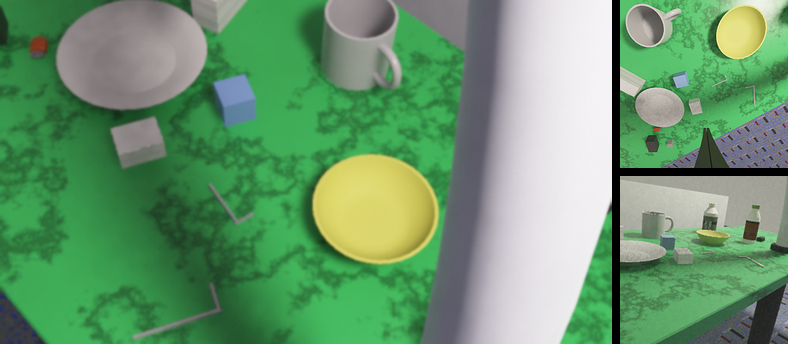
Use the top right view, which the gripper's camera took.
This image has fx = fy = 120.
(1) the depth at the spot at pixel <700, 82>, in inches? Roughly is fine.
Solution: 15 inches or so.
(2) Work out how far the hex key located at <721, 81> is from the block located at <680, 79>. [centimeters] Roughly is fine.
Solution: Around 13 centimeters, point to point.
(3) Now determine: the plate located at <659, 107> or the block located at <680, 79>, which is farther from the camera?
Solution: the plate
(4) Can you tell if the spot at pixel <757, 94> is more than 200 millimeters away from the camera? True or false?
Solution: True.
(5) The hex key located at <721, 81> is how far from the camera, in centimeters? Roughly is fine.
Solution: 38 centimeters, roughly.
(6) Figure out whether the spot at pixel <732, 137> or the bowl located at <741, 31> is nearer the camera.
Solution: That would be the bowl located at <741, 31>.
